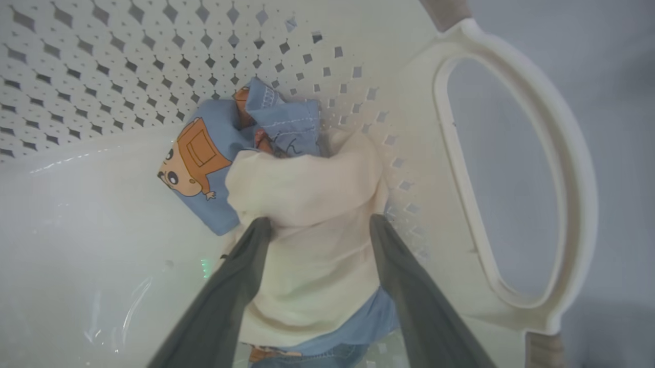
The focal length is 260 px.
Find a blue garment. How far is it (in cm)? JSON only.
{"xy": [289, 120], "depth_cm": 11.3}
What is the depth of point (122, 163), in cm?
15.1
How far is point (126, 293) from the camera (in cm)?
15.1
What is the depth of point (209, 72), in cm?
12.0
